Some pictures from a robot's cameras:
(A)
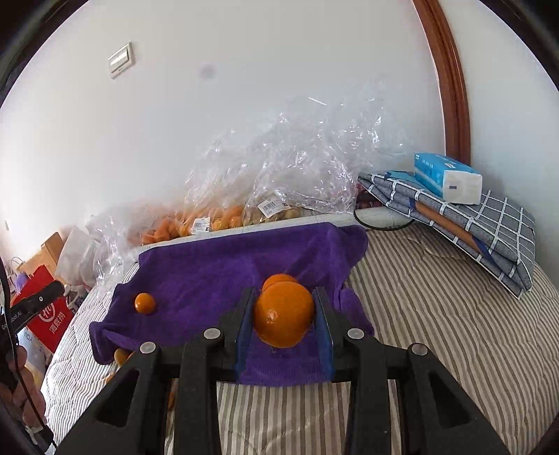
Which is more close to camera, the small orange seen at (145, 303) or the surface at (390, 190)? Looks like the small orange seen at (145, 303).
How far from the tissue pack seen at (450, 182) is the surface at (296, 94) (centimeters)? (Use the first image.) They're about 34.7 cm apart.
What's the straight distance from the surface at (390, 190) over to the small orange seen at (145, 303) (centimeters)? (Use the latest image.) Somewhere around 40.1 cm.
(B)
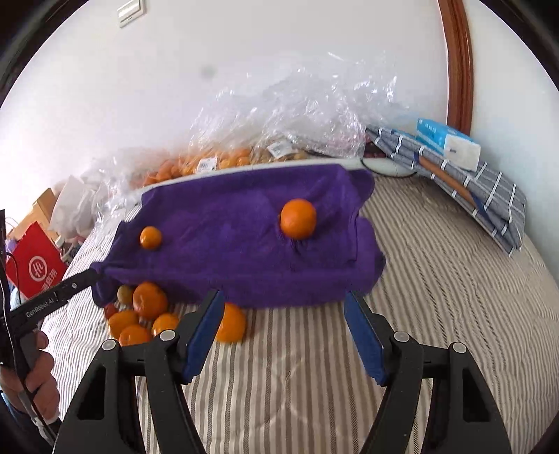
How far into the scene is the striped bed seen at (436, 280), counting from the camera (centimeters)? The depth is 18.2 cm.
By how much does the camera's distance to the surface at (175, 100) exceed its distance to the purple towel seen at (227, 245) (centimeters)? My estimate is 13.3 cm.
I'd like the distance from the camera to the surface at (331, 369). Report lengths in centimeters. Estimated at 14.4 cm.
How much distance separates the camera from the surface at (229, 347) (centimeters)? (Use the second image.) About 16.9 cm.
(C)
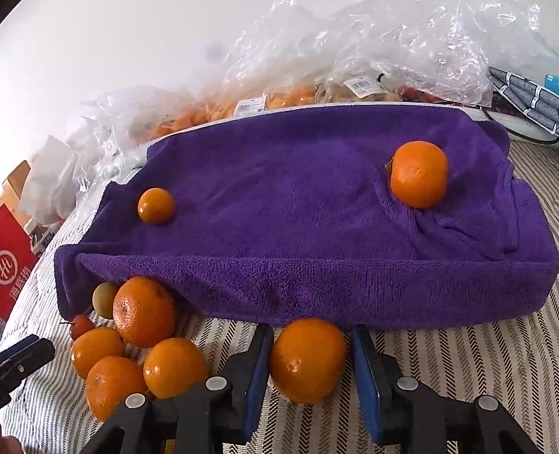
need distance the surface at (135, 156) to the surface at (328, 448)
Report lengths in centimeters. About 39.5 cm.
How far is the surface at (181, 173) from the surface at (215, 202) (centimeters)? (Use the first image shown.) It comes to 12.8 cm.
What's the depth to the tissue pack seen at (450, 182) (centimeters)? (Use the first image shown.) Roughly 25.7 cm.
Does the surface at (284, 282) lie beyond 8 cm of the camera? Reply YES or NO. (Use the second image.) YES
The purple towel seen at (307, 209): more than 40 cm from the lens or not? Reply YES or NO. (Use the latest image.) NO
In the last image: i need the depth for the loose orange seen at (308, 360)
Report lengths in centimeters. I'd estimate 9.1 cm.
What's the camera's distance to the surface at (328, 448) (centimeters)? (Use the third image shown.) Somewhere near 8.3 cm.
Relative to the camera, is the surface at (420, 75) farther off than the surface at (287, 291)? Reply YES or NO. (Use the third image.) YES
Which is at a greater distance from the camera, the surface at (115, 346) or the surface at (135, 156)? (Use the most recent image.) That would be the surface at (135, 156).
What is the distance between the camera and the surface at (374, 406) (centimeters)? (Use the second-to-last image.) Estimated at 11.4 cm.
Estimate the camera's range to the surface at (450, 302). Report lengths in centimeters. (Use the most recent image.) Maybe 9.5 cm.
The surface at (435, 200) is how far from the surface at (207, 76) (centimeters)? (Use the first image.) That's roughly 49.5 cm.
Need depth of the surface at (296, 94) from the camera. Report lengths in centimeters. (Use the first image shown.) I'd say 38.3 cm.
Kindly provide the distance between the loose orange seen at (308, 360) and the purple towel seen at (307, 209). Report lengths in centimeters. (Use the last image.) Somewhere around 11.5 cm.
